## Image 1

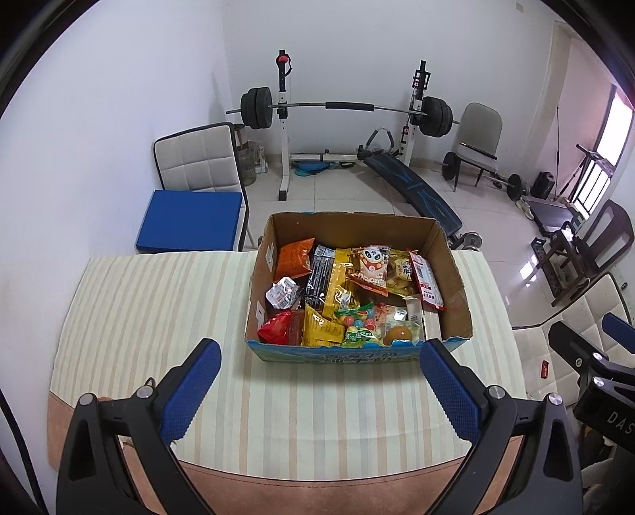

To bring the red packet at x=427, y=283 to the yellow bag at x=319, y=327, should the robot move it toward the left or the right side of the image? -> left
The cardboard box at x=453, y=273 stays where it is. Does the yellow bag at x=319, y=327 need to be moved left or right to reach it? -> right
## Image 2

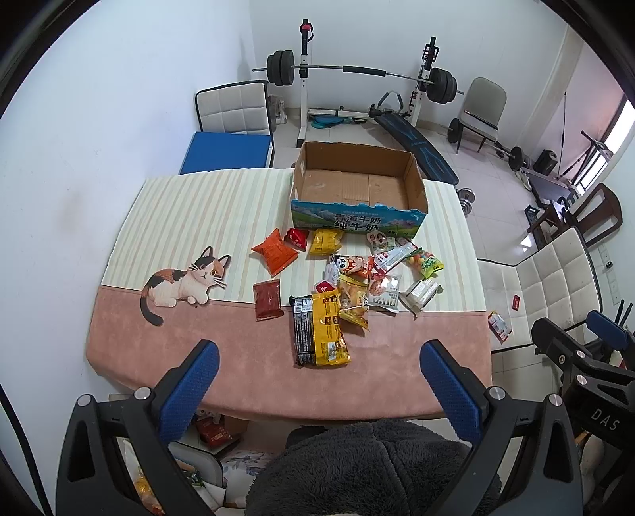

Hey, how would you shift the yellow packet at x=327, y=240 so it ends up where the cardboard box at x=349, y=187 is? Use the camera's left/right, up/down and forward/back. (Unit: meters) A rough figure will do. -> 0.07 to the right / 0.18 up / 0.10 forward
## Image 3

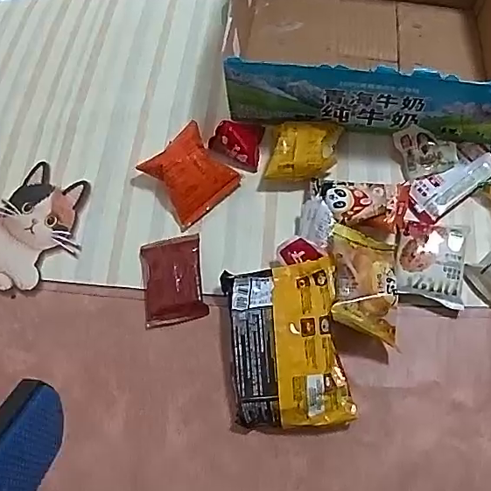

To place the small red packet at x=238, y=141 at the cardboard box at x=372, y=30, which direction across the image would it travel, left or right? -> right
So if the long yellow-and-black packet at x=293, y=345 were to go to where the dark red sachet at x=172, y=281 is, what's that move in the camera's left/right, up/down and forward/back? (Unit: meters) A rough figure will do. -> 0.12 to the left / 0.06 up / 0.04 forward
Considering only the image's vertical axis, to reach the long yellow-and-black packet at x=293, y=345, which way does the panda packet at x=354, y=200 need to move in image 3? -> down
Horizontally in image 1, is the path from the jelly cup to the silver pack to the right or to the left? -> left
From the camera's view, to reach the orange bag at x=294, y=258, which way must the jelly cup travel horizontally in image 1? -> left
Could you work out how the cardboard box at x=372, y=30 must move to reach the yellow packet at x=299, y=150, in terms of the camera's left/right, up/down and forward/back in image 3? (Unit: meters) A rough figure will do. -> 0.11 to the left / 0.18 down / 0.10 back
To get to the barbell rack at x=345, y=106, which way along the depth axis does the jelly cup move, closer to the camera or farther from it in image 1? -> farther
